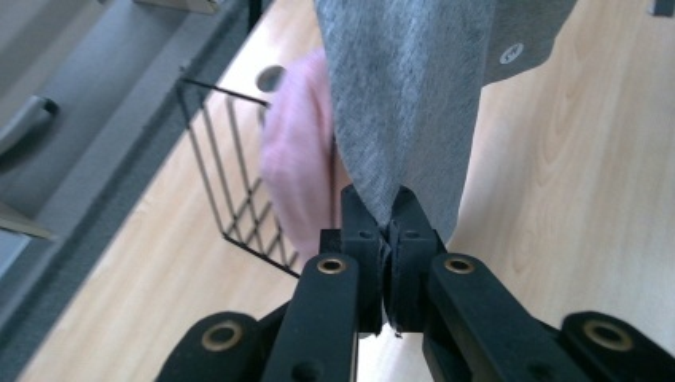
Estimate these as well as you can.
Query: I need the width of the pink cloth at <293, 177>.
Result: The breadth of the pink cloth at <293, 177> is about 1.9 in.
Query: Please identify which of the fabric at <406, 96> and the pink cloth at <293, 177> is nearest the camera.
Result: Comparing the fabric at <406, 96> and the pink cloth at <293, 177>, the smaller distance from the camera belongs to the fabric.
